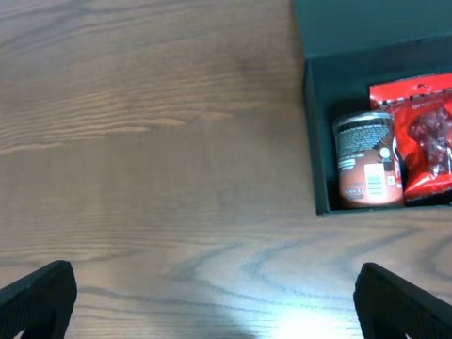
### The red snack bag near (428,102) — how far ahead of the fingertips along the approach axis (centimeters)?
27.7 centimeters.

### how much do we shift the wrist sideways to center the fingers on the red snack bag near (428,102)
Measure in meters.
I'd say 0.249 meters right.

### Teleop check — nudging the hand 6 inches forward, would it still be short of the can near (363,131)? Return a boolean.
true

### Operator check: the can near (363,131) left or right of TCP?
Right!

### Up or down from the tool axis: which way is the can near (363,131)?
Go down.

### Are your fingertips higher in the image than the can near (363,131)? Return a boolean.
False.

